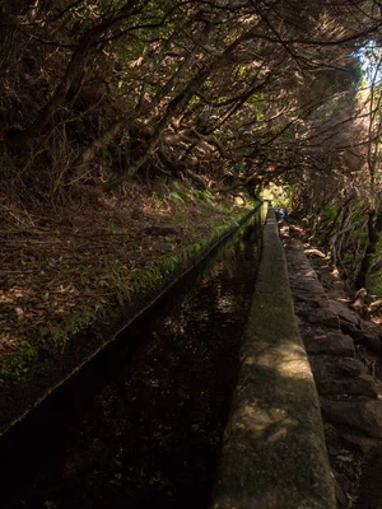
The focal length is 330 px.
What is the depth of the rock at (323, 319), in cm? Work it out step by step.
Edge pixels: (303, 313), (339, 320)
Actual size ≈ 37.9 cm
Size in the image = √((339 - 303)² + (320 - 313)²) = 37 px
Depth = focal length × actual size / size in the image = 330 × 37.9 / 37 = 338.0 cm
